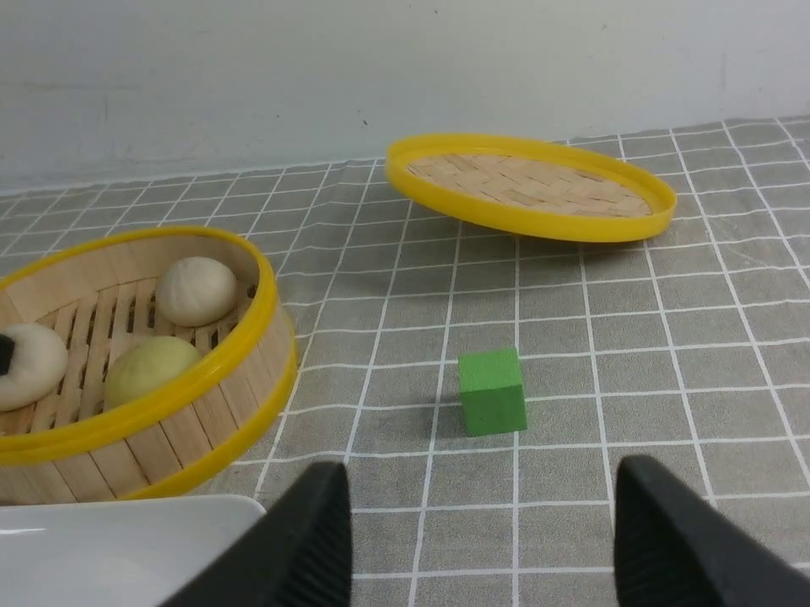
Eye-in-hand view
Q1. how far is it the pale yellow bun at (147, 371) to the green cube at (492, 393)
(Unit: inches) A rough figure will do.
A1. 7

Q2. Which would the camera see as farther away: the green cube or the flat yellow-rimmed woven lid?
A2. flat yellow-rimmed woven lid

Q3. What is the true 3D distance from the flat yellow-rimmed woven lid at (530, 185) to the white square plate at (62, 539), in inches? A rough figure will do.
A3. 17

